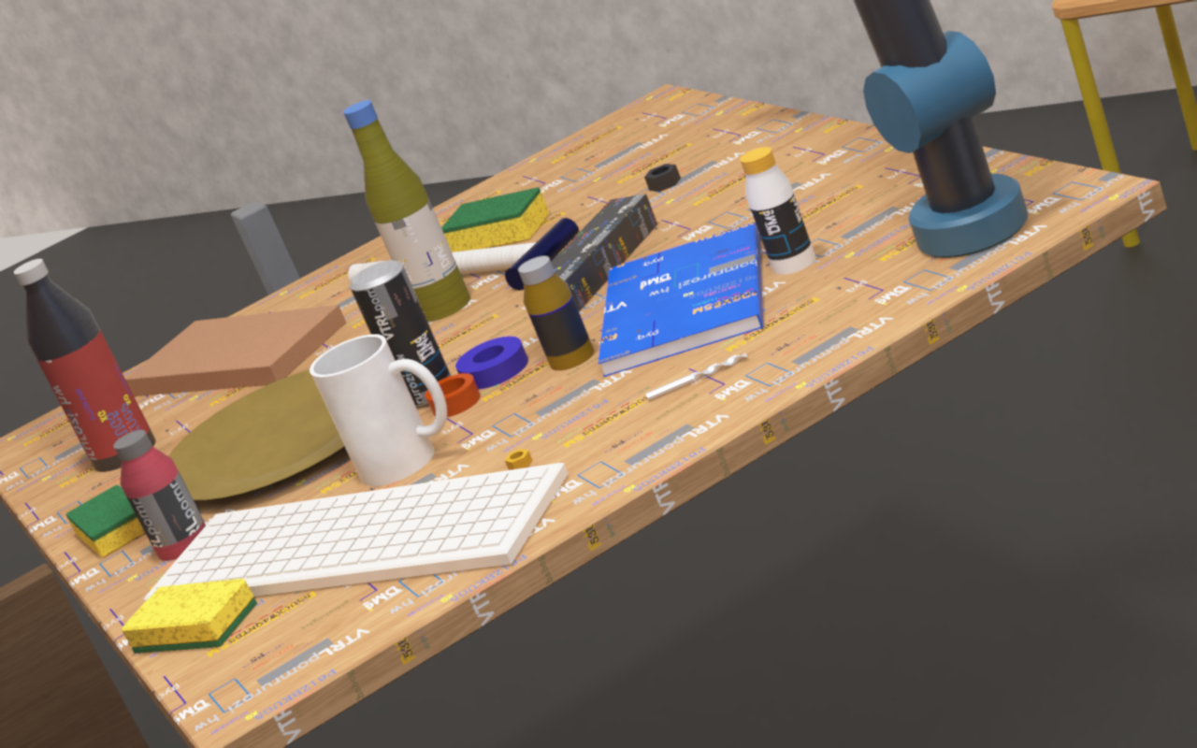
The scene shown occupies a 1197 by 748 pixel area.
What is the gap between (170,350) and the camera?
2305 mm

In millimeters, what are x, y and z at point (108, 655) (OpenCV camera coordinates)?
(-861, 495, 3690)

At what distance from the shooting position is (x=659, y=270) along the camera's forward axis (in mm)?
2018

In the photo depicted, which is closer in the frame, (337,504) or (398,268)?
(337,504)

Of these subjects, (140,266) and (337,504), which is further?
(140,266)

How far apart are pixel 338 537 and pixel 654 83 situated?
130.15 inches

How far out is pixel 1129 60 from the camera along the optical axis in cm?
426.1

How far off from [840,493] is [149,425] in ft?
4.635

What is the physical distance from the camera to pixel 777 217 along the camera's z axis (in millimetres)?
1912

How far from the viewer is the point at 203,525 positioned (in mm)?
1875

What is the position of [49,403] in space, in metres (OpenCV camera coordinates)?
(-1.312, 0.070, 5.018)

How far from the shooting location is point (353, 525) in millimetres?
1753

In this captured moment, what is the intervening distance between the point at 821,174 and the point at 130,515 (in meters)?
0.763

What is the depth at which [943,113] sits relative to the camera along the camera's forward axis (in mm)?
1783

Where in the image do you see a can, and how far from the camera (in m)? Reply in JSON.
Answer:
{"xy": [399, 322], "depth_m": 1.928}

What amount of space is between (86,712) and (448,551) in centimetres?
172.5

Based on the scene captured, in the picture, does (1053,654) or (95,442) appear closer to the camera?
(95,442)

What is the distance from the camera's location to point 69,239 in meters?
6.290
